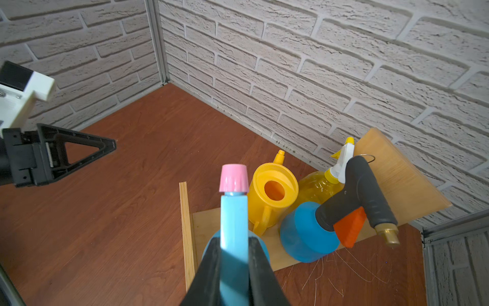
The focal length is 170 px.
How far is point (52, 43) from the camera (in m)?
0.500
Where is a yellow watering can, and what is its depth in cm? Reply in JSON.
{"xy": [274, 187], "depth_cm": 36.1}
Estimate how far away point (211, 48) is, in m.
0.649
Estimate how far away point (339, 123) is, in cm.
54.4
